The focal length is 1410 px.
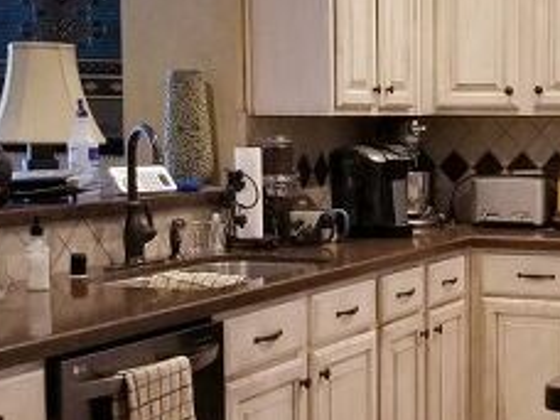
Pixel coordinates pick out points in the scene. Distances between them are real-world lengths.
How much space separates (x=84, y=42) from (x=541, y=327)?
1939mm

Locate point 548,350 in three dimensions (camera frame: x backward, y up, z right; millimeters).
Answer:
(-4691, -473, 907)

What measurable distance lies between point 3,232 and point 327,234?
1308mm

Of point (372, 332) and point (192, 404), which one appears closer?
point (192, 404)

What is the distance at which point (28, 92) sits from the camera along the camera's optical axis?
12.7 ft

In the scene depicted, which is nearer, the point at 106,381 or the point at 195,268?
the point at 106,381

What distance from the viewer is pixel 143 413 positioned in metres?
2.92

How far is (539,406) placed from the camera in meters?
4.70

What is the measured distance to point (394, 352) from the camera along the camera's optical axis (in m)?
4.31

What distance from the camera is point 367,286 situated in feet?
13.6

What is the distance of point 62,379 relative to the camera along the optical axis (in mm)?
2769

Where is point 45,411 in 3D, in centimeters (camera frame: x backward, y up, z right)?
(-274, -38, -44)

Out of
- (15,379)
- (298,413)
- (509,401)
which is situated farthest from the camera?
(509,401)

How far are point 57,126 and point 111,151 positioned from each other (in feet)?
4.39

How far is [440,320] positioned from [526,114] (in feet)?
2.91

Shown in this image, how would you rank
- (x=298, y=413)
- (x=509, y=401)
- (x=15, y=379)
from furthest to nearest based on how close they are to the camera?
1. (x=509, y=401)
2. (x=298, y=413)
3. (x=15, y=379)

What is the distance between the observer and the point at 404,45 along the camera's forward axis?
4993 mm

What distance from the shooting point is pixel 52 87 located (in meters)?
3.90

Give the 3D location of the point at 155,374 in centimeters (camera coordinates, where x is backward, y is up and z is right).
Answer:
(-297, -34, -25)

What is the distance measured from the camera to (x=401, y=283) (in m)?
4.36

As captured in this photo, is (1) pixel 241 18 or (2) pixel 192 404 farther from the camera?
(1) pixel 241 18

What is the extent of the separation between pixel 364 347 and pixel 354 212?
95cm

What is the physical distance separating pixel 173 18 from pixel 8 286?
5.09ft
